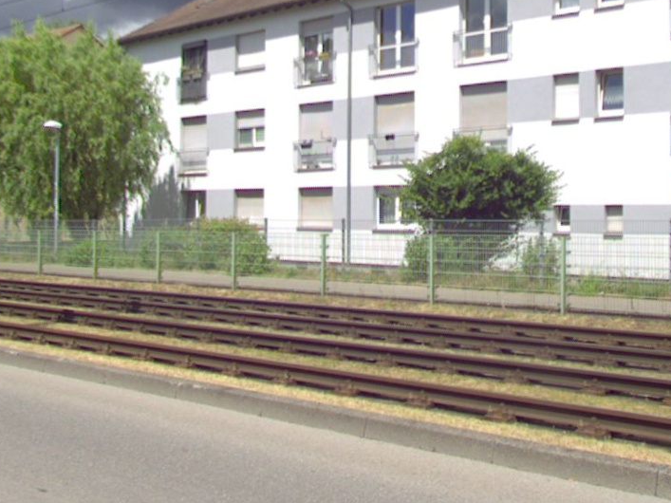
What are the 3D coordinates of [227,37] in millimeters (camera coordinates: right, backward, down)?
(-3963, -34526, -7636)

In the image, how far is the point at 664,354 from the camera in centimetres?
990

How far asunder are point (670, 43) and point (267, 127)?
592 inches

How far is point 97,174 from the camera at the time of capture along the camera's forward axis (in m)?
32.8

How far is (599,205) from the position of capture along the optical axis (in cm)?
2376

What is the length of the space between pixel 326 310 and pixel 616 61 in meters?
12.2

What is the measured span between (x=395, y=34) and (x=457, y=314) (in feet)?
59.0

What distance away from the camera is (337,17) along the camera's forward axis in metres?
30.5

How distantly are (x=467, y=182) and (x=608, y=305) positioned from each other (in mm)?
6653

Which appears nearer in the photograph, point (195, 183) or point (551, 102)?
point (551, 102)

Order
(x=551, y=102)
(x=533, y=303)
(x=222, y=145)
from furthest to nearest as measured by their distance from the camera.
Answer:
(x=222, y=145)
(x=551, y=102)
(x=533, y=303)

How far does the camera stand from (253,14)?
32821 millimetres

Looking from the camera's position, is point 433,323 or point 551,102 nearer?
point 433,323

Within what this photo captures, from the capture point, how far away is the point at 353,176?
98.4ft

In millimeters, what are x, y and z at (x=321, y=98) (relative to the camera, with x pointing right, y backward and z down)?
(-467, -31034, -4921)

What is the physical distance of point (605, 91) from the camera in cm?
2403

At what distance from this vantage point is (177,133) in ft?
121

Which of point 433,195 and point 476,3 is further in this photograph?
point 476,3

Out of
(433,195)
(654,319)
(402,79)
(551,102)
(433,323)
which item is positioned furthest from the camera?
(402,79)

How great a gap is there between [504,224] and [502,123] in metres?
5.11

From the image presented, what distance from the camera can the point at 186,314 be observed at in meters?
15.3

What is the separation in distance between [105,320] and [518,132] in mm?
14801

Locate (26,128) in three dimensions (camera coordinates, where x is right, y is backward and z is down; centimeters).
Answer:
(-1027, -3188, -400)
